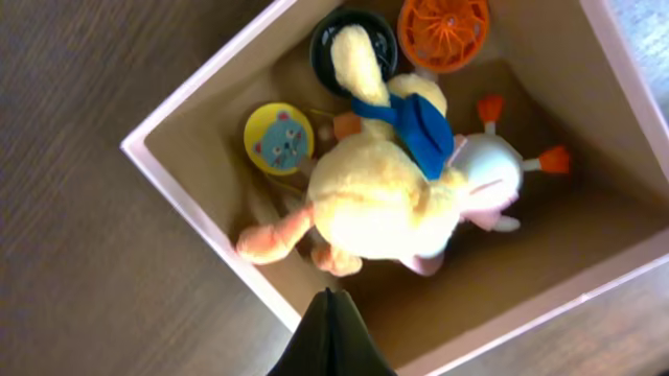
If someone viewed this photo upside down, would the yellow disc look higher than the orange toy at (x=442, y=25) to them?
Yes.

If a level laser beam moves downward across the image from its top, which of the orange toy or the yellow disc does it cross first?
The orange toy.

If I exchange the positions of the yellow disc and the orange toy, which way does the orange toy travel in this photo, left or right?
Left.

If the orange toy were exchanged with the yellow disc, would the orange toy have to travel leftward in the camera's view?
Yes.

